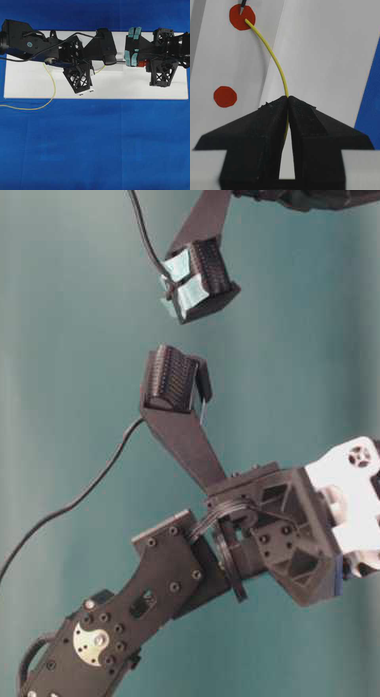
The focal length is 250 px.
Depth ordering question: point (190, 168) in front of the soldering iron seen at (243, 6) relative to the camera? Yes.
Can you tell how far point (283, 33) is from the camera? 7.7 inches.
Depth to point (306, 101), please. 8.4 inches.
In this picture, how far from the camera is point (233, 11)? 7.0 inches.
Is point (213, 81) nearer to the camera than point (371, 163), or the other way round? Point (371, 163).
Tell me the distance between the soldering iron seen at (243, 6) and point (233, 11). 0.3 inches.
How far does point (303, 38) lie from the point of view of this shot? 7.8 inches.
